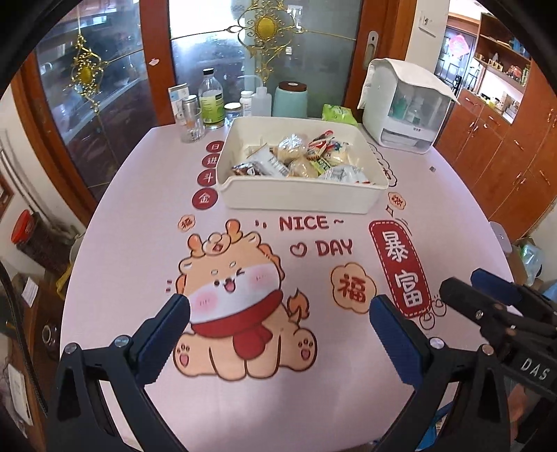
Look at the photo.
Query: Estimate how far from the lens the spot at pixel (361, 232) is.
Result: Looks like 39 cm.
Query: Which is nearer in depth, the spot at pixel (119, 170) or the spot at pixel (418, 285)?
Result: The spot at pixel (418, 285).
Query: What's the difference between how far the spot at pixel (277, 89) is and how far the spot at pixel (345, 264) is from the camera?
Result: by 19 cm
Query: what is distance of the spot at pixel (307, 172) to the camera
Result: It's 38 cm away.
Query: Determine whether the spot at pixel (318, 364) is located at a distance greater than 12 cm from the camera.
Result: yes
